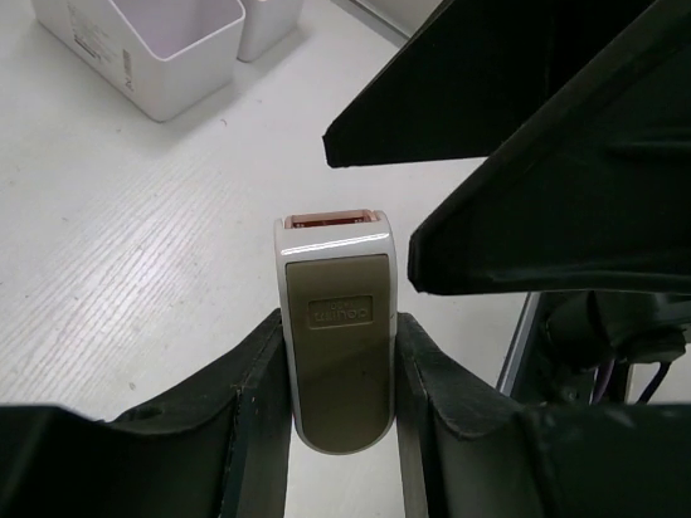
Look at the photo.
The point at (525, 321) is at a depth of 44.2 cm.
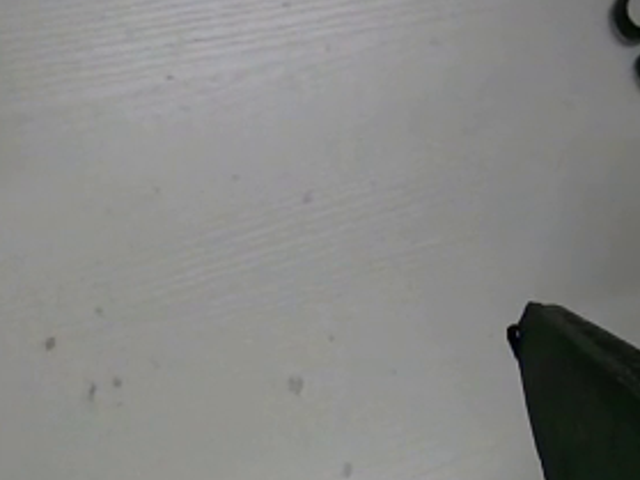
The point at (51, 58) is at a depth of 38.1 cm.
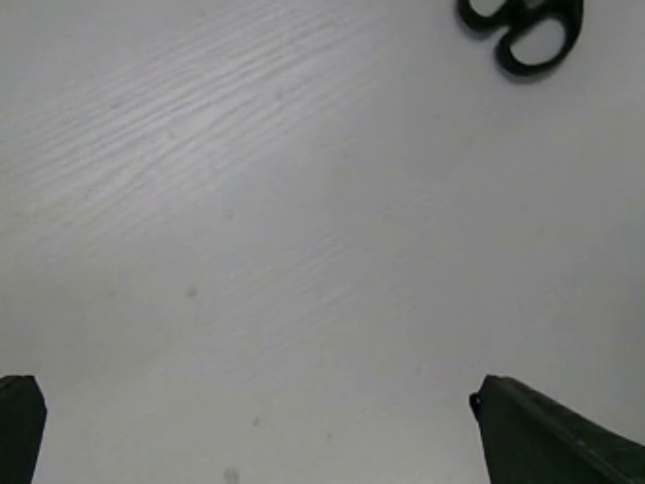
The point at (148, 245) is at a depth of 32.2 cm.
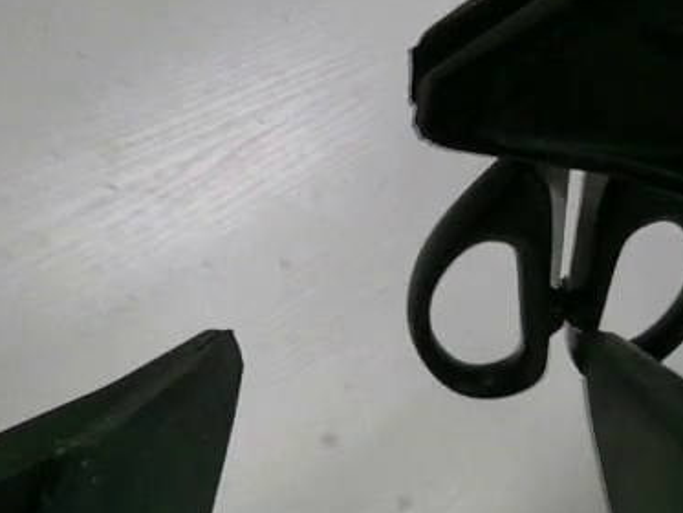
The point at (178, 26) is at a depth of 35.7 cm.
